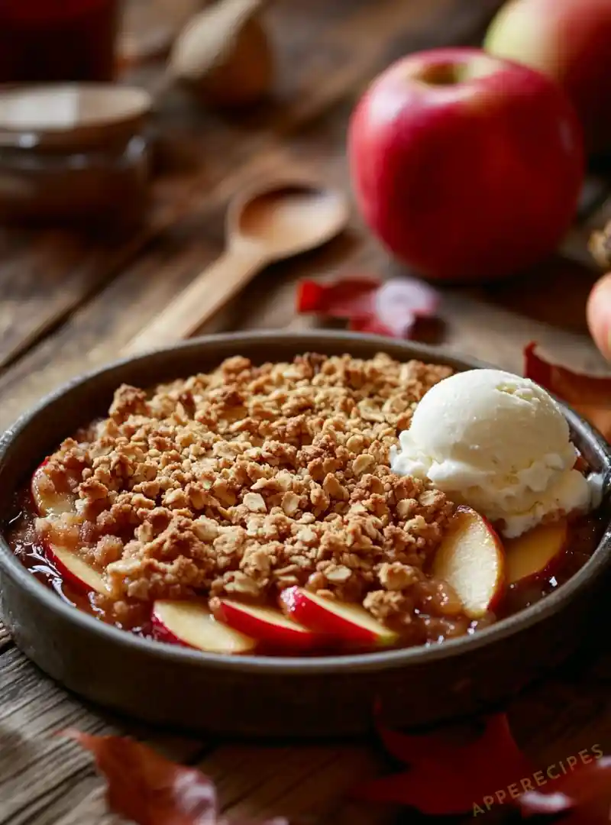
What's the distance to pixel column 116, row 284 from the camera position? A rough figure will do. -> 61 cm
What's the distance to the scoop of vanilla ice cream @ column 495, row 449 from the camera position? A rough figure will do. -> 43 cm
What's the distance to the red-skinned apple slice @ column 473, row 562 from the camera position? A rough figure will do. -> 41 cm
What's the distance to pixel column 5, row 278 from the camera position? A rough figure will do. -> 60 cm
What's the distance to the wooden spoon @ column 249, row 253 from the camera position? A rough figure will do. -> 60 cm
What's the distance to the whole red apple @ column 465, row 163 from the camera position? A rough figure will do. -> 57 cm
